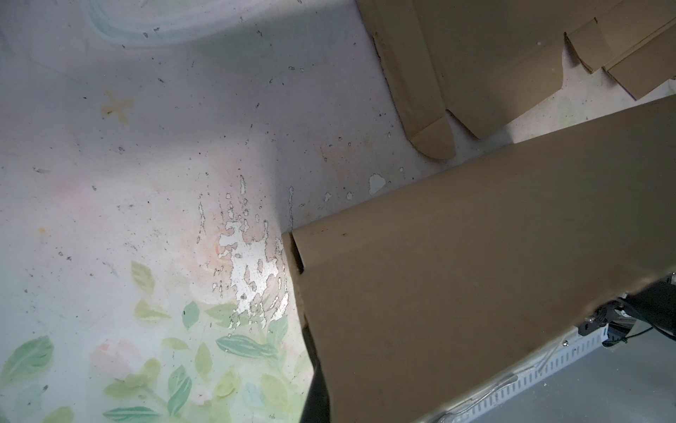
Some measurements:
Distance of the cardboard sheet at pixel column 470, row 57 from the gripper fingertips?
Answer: 30.2 cm
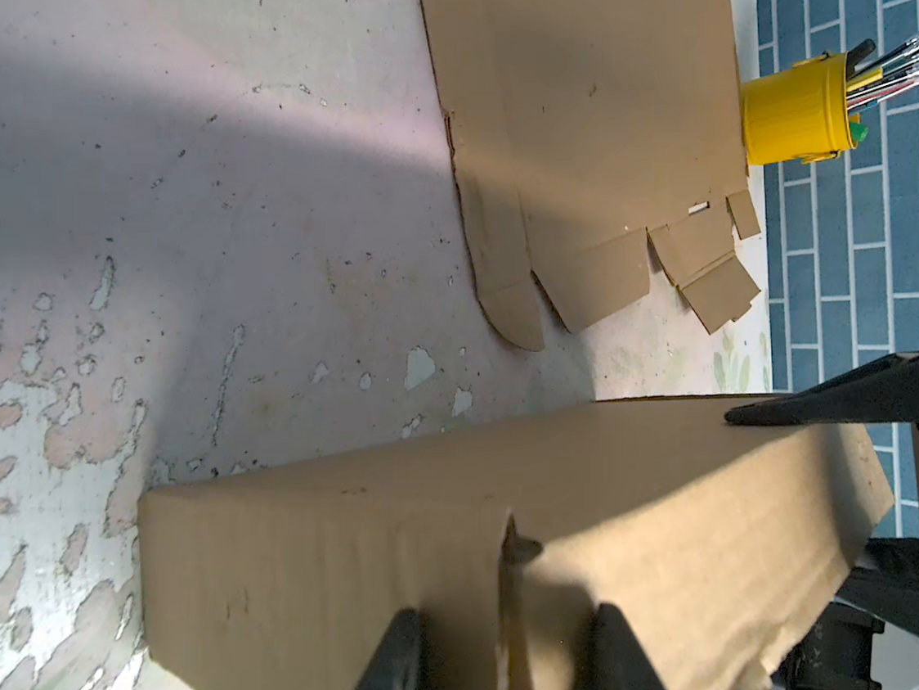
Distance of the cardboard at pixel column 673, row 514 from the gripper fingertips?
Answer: 4.3 cm
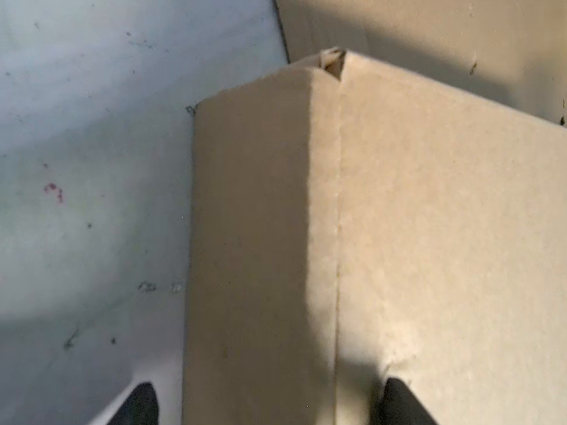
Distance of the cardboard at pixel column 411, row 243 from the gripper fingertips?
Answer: 5.0 cm
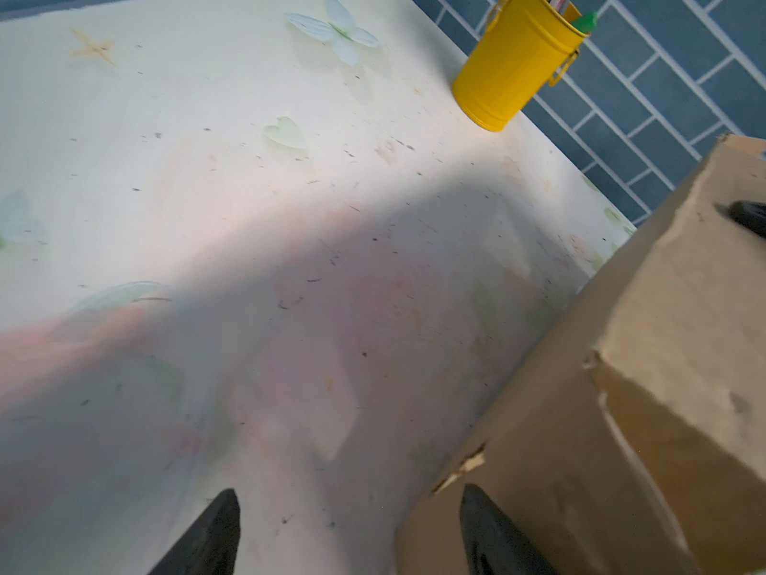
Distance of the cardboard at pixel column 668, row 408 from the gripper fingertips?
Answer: 8.0 cm
